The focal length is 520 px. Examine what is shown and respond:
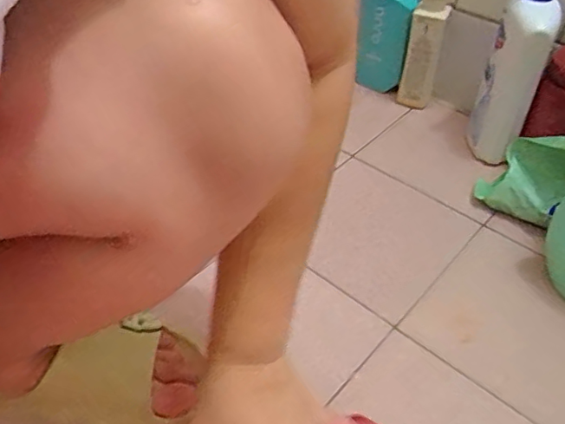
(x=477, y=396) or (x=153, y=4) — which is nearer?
(x=153, y=4)

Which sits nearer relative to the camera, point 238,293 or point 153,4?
point 153,4

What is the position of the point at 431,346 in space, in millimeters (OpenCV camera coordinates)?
(144, 129, 511)

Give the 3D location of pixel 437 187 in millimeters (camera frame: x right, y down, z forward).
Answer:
(199, -32, 674)

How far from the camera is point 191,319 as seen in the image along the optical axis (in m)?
0.522

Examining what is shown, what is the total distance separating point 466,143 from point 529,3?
0.630 ft

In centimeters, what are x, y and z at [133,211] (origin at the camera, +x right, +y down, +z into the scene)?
(-5.7, 0.0, 19.9)

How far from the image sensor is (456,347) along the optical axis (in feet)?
1.678

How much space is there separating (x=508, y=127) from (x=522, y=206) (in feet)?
0.332

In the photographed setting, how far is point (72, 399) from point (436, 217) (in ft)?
1.457

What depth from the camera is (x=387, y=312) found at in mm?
539

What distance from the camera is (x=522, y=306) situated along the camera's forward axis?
0.550 meters

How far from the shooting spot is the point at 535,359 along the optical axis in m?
0.505

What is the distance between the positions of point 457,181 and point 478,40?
0.188 metres

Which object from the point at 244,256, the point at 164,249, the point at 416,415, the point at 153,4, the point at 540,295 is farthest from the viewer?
the point at 540,295

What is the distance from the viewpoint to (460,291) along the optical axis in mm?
566

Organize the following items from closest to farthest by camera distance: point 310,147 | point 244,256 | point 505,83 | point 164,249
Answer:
point 164,249
point 310,147
point 244,256
point 505,83

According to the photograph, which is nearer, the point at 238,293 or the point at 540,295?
the point at 238,293

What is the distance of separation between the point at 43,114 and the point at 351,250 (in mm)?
445

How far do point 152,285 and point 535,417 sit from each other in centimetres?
38.7

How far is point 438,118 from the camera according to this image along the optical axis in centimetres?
77.5

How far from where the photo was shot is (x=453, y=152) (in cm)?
72.7

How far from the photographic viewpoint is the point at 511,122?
637 mm
